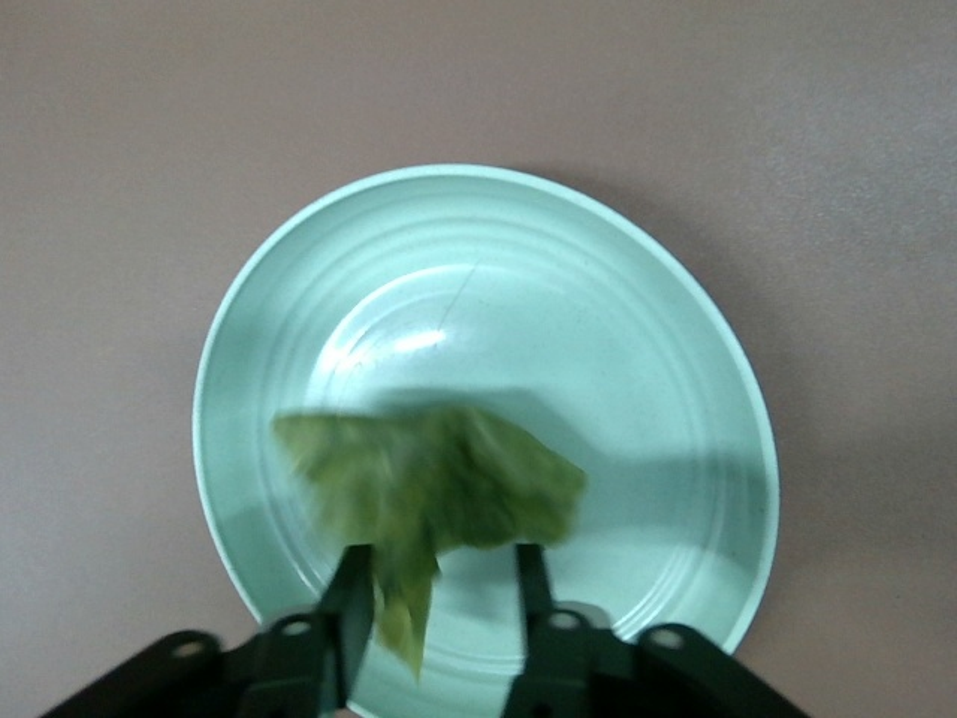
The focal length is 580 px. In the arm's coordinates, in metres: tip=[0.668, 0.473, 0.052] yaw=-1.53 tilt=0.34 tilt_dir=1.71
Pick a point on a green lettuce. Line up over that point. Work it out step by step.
Green lettuce: at (434, 479)
Where the gripper would land: (470, 539)
Gap right in the picture ≈ -0.010 m
Gap up in the picture ≈ 0.020 m
Picture right, in the arm's axes = (cos(yaw), sin(yaw)) = (cos(-1.53), sin(-1.53)) = (0.041, -0.999)
Picture up, in the arm's axes = (-sin(yaw), cos(yaw)) = (0.999, 0.041)
Move = gap right × picture right + gap up × picture up = -0.010 × (0.041, -0.999) + 0.020 × (0.999, 0.041) = (0.020, 0.011) m
Target = tip + move = (0.668, 0.473) + (0.020, 0.011) = (0.688, 0.484) m
Length of the move = √(0.020² + 0.011²) = 0.023 m
Already lined up (within 0.02 m)? 0.023 ≥ 0.02, so no
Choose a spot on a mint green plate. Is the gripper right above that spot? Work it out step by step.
Mint green plate: at (642, 329)
Where the gripper would land: (470, 539)
Gap right in the picture ≈ 0.050 m
Gap up in the picture ≈ 0.066 m
Picture right, in the arm's axes = (cos(yaw), sin(yaw)) = (cos(-1.53), sin(-1.53)) = (0.041, -0.999)
Picture up, in the arm's axes = (-sin(yaw), cos(yaw)) = (0.999, 0.041)
Move = gap right × picture right + gap up × picture up = 0.050 × (0.041, -0.999) + 0.066 × (0.999, 0.041) = (0.068, -0.047) m
Target = tip + move = (0.668, 0.473) + (0.068, -0.047) = (0.736, 0.426) m
Length of the move = √(0.068² + (-0.047)²) = 0.083 m
Lined up (within 0.02 m)? 0.083 ≥ 0.02, so no
